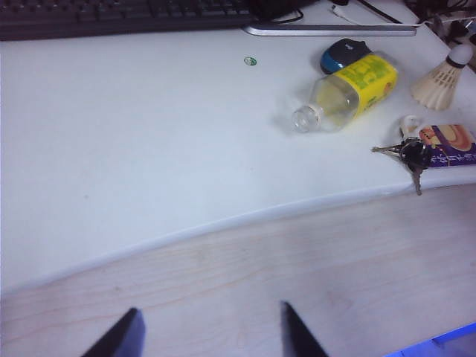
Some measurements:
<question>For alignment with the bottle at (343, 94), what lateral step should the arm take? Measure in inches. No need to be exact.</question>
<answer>right: 5</answer>
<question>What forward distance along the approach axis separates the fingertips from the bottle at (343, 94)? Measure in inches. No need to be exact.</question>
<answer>13</answer>
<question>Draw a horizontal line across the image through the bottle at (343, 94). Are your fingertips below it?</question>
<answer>yes</answer>
